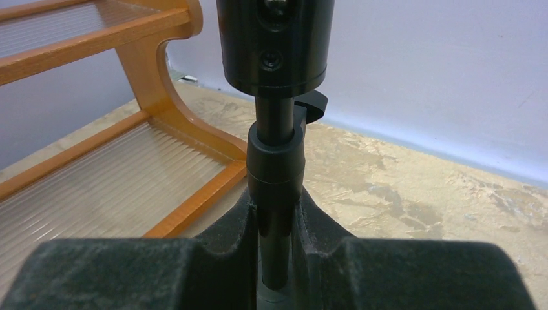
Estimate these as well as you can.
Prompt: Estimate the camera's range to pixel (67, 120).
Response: About 34.8 centimeters.

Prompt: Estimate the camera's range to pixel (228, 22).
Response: About 6.6 centimeters.

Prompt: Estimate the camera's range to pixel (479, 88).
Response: About 27.1 centimeters.

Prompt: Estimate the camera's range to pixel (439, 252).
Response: About 3.3 centimeters.

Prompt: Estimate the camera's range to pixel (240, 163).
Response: About 27.4 centimeters.

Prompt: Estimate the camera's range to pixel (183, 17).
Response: About 20.1 centimeters.

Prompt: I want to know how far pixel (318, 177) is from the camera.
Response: 29.0 centimeters from the camera.

